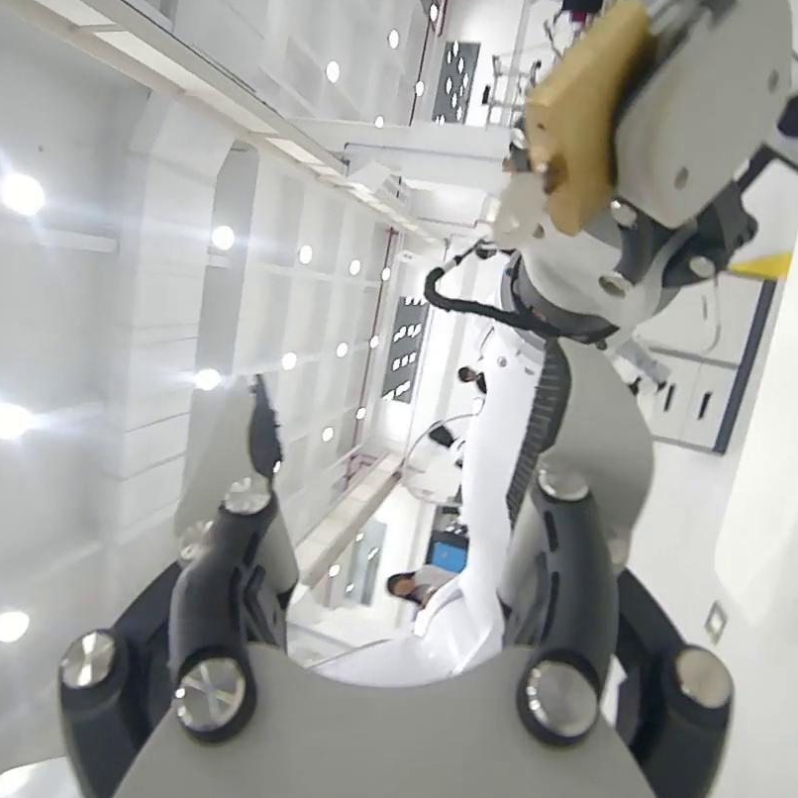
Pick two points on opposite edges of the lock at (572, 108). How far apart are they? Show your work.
Actual size ≈ 2.7 cm
Edges: (526, 97), (613, 119)
Size in pixels = √((613 − 526)² + (119 − 97)²) = 90 px
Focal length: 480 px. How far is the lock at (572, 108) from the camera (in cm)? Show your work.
Depth = focal length × actual size ÷ size in pixels = 480 × 2.7 ÷ 90 = 14.4 cm
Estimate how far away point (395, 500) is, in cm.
774.1
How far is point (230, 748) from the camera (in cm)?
6.0
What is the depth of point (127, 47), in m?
2.837
